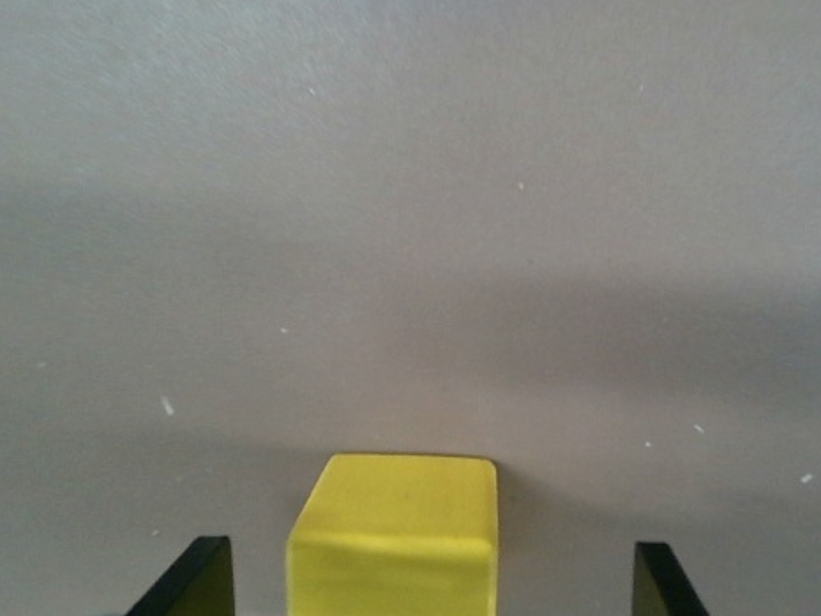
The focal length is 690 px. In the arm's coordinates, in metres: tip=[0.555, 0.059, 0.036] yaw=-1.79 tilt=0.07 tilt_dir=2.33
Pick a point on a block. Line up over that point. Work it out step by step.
Block: pixel (391, 608)
Spot straight below the gripper: (439, 558)
Error right in the picture: about -0.012 m
Error up in the picture: about -0.011 m
Picture right, in the arm's axes = (cos(yaw), sin(yaw)) = (cos(-1.79), sin(-1.79)) = (-0.217, -0.976)
Picture up, in the arm's axes = (-sin(yaw), cos(yaw)) = (0.976, -0.217)
Move = error right * picture right + error up * picture up = -0.012 * (-0.217, -0.976) + (-0.011) * (0.976, -0.217) = (-0.008, 0.014) m
New position = tip + move = (0.555, 0.059) + (-0.008, 0.014) = (0.547, 0.073) m
Distance to move = sqrt((-0.008)^2 + 0.014^2) = 0.016 m
Lined up before moving (within 0.02 m)? 0.016 < 0.02, so yes
